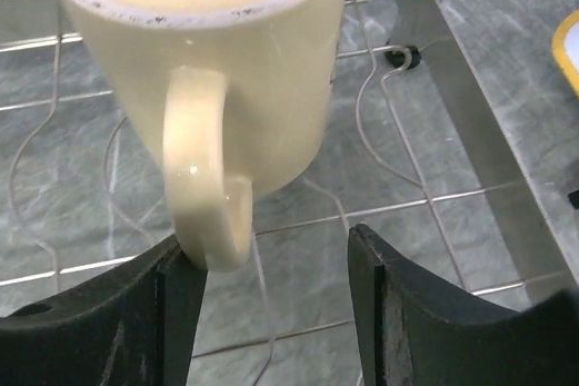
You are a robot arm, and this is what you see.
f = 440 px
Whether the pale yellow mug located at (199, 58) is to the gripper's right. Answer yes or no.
no
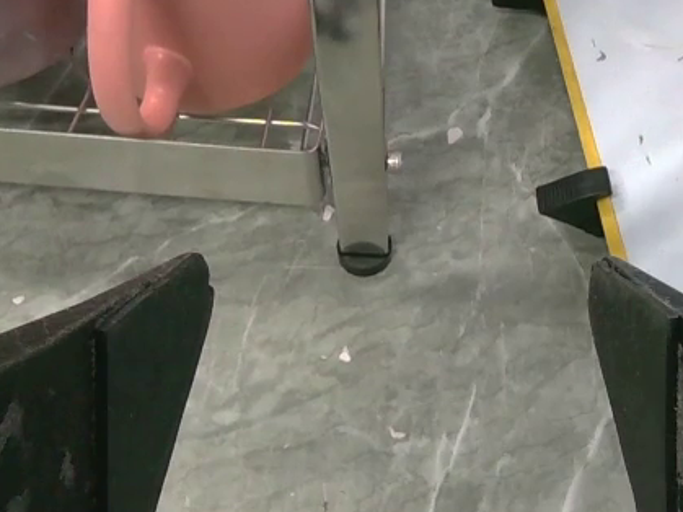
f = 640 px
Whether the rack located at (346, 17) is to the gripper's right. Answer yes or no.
no
